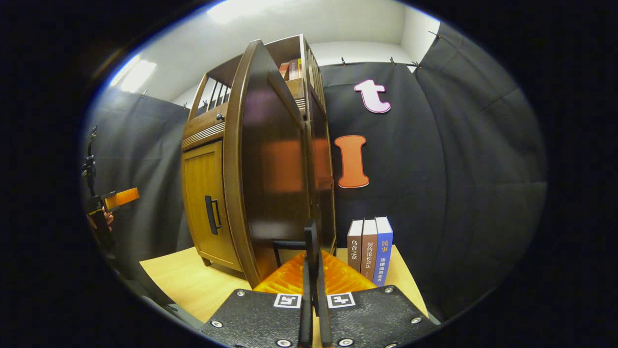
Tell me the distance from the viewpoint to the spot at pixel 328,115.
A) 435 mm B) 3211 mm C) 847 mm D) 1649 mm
C) 847 mm
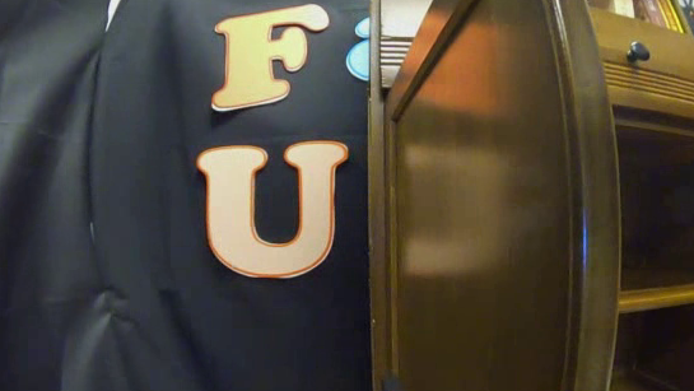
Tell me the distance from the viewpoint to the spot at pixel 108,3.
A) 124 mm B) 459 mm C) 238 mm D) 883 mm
D) 883 mm
